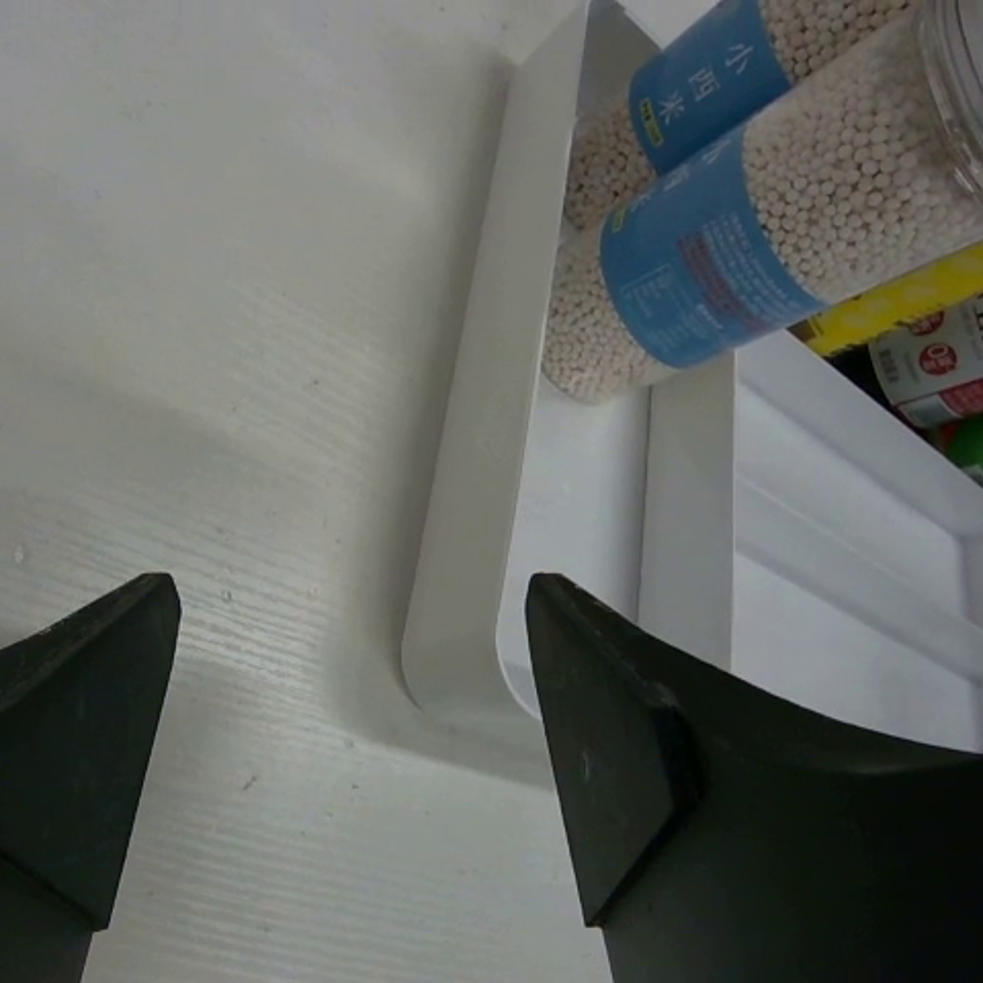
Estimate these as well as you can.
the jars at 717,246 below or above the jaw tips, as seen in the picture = Above.
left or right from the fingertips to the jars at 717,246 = Right.
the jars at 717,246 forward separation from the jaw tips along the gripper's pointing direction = 0.11 metres.
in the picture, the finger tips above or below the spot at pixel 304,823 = Above.
